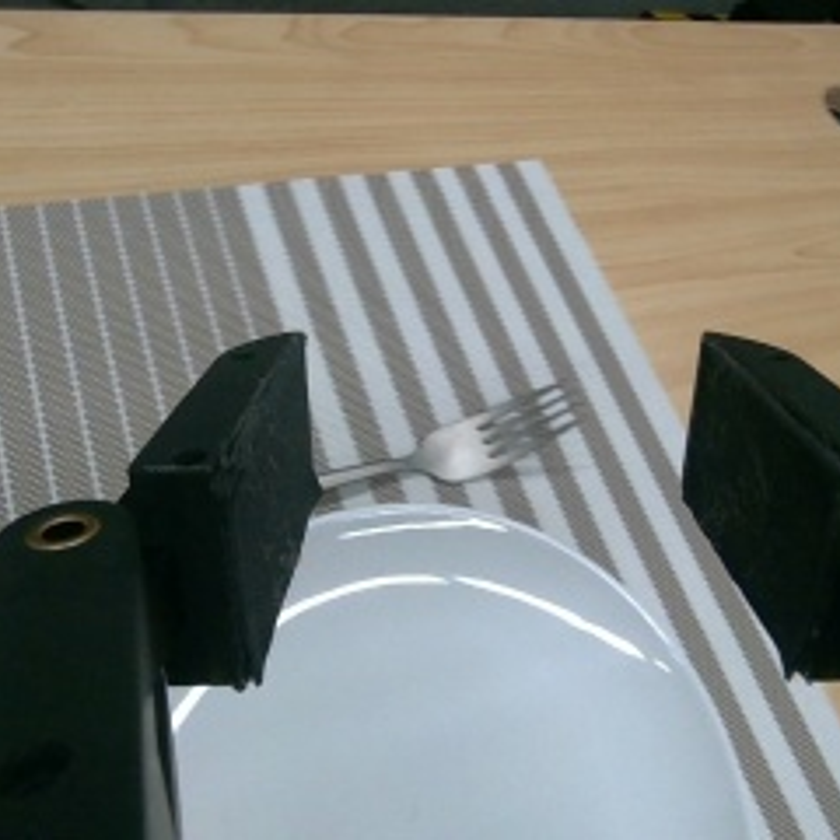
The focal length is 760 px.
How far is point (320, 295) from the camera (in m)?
0.306
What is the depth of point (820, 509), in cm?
8.0
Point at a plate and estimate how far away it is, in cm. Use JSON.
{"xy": [453, 698], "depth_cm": 24.6}
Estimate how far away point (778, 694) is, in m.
0.278
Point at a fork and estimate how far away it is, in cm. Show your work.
Position in the image: (470, 453)
Edge pixels: (442, 427), (463, 482)
Apparent span = √((463 − 442)² + (482 − 427)²) = 59 px
True span ≈ 2.3 cm
Depth = focal length × true span / apparent span = 760 × 2.3 / 59 = 29.6 cm
